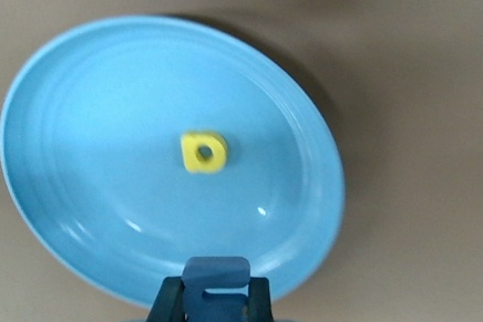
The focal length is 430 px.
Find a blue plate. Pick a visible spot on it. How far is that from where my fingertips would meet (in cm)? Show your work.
Where the fingertips would meet: pixel (214, 301), depth: about 16.4 cm
Blue plate: pixel (101, 106), depth: about 25.0 cm
Ahead = object depth - fingertip depth = 25.0 - 16.4 = 8.6 cm
Right of the fingertips: about -7.1 cm
Down from the fingertips: about -8.1 cm
Straight-line distance = sqrt(ahead^2 + right^2 + down^2) = sqrt(8.6^2 + (-7.1)^2 + (-8.1)^2) = 13.8 cm
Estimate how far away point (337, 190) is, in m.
0.237
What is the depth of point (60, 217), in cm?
28.2
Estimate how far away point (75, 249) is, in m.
0.290
